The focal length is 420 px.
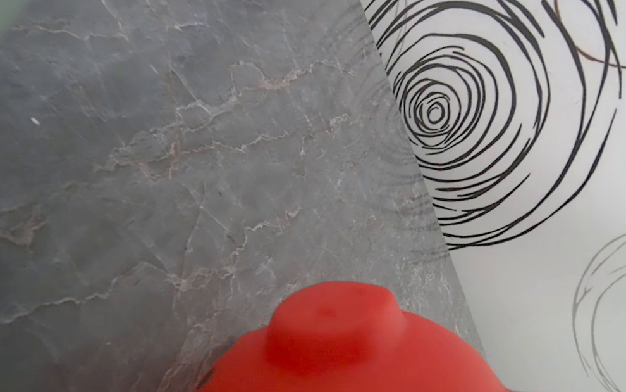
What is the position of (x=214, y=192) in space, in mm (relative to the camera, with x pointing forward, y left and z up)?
(189, 44, 0)

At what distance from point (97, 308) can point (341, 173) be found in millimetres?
189

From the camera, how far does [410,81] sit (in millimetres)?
488

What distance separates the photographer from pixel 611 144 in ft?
1.322

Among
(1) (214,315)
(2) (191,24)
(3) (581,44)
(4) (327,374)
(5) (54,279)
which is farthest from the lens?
(3) (581,44)

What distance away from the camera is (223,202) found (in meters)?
0.191

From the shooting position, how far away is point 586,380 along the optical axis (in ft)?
1.446

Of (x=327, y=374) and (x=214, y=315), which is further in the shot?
(x=214, y=315)

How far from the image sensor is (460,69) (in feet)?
1.506

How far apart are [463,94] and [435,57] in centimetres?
4.8

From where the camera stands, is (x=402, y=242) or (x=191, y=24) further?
(x=402, y=242)

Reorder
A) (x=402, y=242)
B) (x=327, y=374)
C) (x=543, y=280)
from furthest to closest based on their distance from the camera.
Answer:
(x=543, y=280), (x=402, y=242), (x=327, y=374)

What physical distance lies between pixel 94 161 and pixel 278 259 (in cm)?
9.4

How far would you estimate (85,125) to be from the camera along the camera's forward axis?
0.148 metres

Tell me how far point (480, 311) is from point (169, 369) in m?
0.426

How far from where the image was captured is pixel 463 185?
476 millimetres

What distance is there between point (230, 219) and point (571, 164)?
1.222 feet

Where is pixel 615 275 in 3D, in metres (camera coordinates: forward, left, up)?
(0.415, -0.299, -0.075)

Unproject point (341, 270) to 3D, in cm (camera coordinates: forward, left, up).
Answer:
(25.4, -1.7, -4.3)

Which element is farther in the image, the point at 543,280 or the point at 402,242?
the point at 543,280

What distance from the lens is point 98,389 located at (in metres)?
0.123

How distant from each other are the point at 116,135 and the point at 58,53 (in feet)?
0.099

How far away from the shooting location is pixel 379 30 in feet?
1.624
